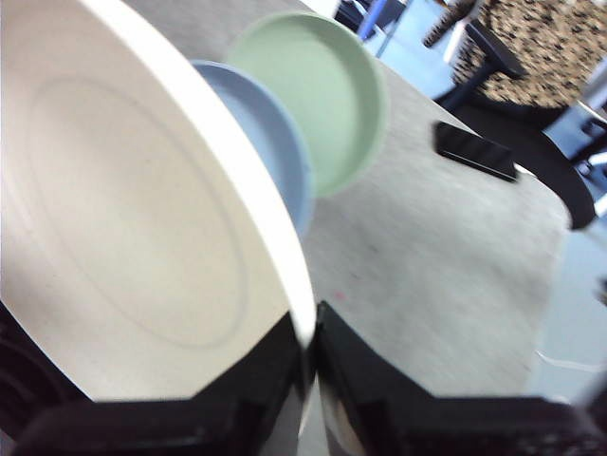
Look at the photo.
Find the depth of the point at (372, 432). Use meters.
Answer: 0.063 m
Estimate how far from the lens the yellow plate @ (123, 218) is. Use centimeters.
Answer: 15.4 cm
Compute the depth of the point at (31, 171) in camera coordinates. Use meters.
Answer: 0.166 m
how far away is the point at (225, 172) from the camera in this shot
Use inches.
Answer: 3.4 in
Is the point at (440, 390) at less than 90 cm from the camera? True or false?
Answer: true
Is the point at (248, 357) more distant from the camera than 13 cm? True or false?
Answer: false
